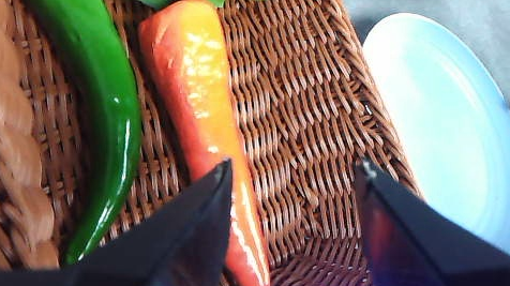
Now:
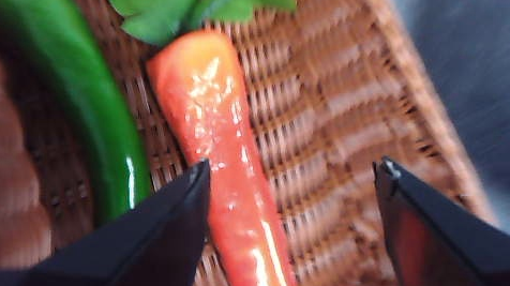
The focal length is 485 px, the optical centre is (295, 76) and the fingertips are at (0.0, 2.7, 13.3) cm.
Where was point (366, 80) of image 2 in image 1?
[320, 66]
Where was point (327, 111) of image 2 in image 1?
[283, 92]
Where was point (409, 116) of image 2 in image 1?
[356, 95]
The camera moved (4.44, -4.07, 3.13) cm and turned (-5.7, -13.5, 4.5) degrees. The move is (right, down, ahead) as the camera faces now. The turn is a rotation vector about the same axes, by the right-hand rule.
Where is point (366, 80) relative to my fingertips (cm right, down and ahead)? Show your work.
Match in image 1: (320, 66)
Lens distortion: small
With the camera's turn undone = (320, 66) rotated by (5.7, 13.5, -4.5) degrees = (436, 9)
Shift in y = 9 - 80 = -71 px
Pixels from centre = 9 - 76 = -67 px
Depth = (focal length * move down - pixels from centre * move ahead) / shift = (485 * (-4.07) - (-67) * 3.13) / (-71) = (-1973.95 - (-209.71)) / (-71) = -1764.24 / (-71) = 24.8 cm
Right of the camera = (x - centre x) * depth / focal length = (366 - 295) * 24.8 / 485 = 3.6 cm
Down from the camera = (y - centre y) * depth / focal length = (80 - 76) * 24.8 / 485 = 0.2 cm
Offset = (right, down, depth) - fingertips = (3.6, 0.2, 24.8) - (0.0, 2.7, 13.3) = (3.6, -2.5, 11.5) cm
Between the fingers? no
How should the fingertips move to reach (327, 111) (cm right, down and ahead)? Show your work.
Match in image 1: (283, 92)
Lens distortion: small
With the camera's turn undone = (283, 92) rotated by (5.7, 13.5, -4.5) degrees = (398, 40)
Shift in x = 398 - 327 = 71 px
Pixels from centre = 398 - 295 = 103 px
Depth = (focal length * move right - pixels from centre * move ahead) / shift = (485 * 4.44 - 103 * 3.13) / 71 = (2153.4 - 322.39) / 71 = 1831.01 / 71 = 25.8 cm
Right of the camera = (x - centre x) * depth / focal length = (327 - 295) * 25.8 / 485 = 1.7 cm
Down from the camera = (y - centre y) * depth / focal length = (111 - 76) * 25.8 / 485 = 1.9 cm
Offset = (right, down, depth) - fingertips = (1.7, 1.9, 25.8) - (0.0, 2.7, 13.3) = (1.7, -0.8, 12.5) cm
Between the fingers? no
